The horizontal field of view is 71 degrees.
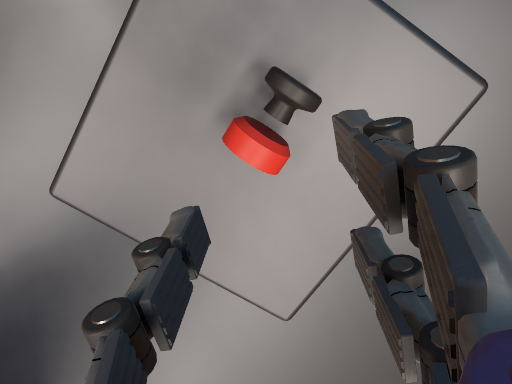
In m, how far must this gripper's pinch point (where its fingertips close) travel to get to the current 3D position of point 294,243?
0.23

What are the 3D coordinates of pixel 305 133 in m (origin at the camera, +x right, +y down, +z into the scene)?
(0.046, -0.054, 0.331)

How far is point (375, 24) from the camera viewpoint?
0.971ft

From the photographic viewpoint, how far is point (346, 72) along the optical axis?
310mm

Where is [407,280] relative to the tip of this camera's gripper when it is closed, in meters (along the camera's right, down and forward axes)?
(0.046, 0.016, -0.020)

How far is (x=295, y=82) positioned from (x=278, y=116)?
0.03 m

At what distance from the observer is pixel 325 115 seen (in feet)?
1.06

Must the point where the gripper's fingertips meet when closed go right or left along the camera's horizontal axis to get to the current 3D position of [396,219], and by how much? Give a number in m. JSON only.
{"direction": "right", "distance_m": 0.028}

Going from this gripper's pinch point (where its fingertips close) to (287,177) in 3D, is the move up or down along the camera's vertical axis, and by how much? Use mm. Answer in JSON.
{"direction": "up", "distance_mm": 30}

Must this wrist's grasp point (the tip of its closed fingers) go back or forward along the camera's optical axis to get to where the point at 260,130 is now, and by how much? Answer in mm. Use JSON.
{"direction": "forward", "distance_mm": 136}

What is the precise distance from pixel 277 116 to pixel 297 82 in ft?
0.10

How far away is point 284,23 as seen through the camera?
0.30 meters

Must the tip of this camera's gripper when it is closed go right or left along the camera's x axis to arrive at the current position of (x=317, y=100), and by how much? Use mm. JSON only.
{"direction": "right", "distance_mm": 39}

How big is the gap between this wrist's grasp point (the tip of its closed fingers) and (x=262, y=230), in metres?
0.23

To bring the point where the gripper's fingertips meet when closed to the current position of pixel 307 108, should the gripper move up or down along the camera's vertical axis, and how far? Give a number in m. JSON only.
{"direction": "up", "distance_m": 0.078}

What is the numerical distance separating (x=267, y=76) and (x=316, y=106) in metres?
0.04

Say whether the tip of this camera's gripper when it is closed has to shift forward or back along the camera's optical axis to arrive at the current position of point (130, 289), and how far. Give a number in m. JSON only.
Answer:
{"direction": "back", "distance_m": 0.032}

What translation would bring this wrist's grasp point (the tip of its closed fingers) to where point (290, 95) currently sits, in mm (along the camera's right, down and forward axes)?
(18, -86, 114)

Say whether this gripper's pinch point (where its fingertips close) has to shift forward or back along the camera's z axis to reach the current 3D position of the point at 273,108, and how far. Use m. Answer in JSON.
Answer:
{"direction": "forward", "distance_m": 0.132}

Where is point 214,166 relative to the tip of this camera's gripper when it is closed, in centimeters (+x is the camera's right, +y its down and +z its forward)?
(-4.7, -4.0, 20.0)
